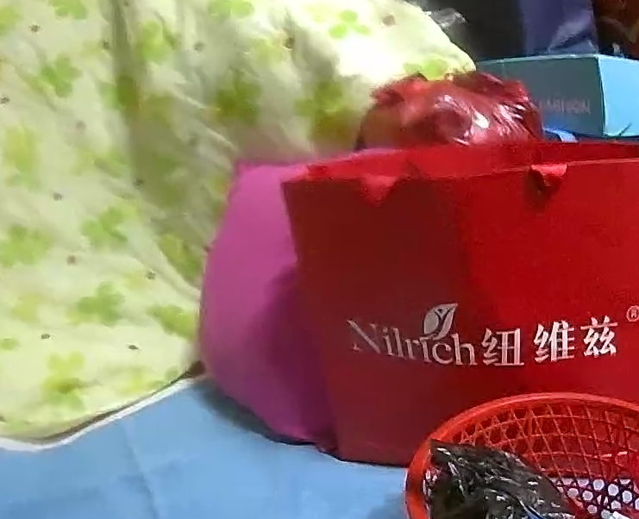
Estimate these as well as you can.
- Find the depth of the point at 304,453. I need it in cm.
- 63.2 cm
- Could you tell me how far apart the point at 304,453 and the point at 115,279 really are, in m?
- 0.636 m
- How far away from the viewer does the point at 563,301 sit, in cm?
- 41.3 cm
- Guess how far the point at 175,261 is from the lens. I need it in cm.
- 110.1 cm
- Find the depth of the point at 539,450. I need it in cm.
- 42.1 cm
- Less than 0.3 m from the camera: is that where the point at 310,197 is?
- no
